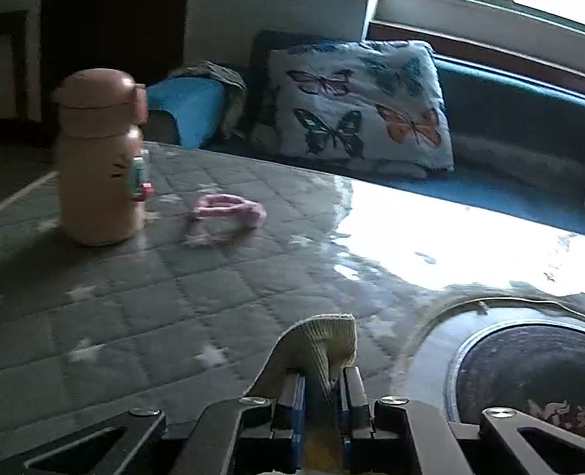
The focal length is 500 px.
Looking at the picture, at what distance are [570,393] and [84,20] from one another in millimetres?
2683

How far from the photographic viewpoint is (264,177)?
1.989 feet

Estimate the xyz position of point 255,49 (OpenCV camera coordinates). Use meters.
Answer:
(-0.151, -0.738, 1.840)

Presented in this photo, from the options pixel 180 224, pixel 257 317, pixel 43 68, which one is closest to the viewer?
pixel 257 317

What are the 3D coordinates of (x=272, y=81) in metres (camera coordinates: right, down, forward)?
(-0.075, -0.550, 1.682)

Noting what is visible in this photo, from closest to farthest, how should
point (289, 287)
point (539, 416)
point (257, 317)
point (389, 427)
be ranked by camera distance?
1. point (389, 427)
2. point (539, 416)
3. point (257, 317)
4. point (289, 287)

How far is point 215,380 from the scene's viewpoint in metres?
0.31

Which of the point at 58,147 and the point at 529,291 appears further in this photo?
the point at 529,291

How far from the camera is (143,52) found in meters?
2.25

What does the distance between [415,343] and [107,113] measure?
30.9cm

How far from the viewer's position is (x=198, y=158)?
63.9 centimetres

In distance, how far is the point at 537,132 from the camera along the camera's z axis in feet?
5.60

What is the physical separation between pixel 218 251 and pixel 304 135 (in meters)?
1.14

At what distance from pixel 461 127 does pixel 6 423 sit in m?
1.81

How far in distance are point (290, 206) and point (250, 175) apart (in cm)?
9.0

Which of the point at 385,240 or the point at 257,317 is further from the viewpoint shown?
the point at 385,240

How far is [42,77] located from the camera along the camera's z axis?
2.24m

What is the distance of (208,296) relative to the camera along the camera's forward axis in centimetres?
38.2

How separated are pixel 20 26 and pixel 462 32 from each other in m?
2.27

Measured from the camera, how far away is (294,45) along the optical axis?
5.963ft

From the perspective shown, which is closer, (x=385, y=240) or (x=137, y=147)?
(x=137, y=147)

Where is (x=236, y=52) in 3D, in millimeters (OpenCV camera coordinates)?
(-242, -784, 1988)

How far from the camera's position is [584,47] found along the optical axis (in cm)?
212.1
